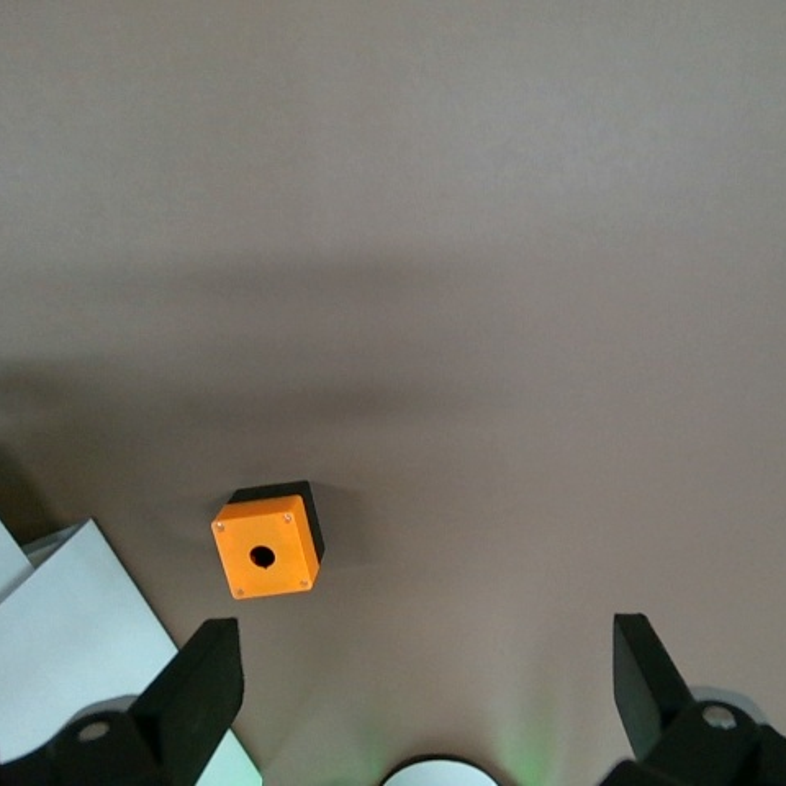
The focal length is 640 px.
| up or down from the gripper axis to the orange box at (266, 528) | down |
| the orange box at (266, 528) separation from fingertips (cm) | 41.1 |
